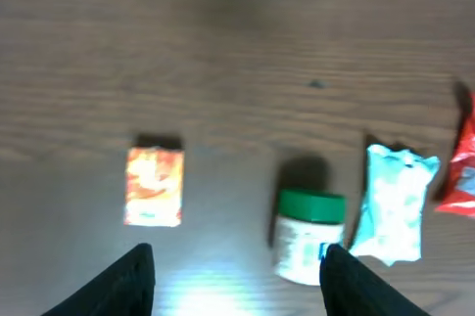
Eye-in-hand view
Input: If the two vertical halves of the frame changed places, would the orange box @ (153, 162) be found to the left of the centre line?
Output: no
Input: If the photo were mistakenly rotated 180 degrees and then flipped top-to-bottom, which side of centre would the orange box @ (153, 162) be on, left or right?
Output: right
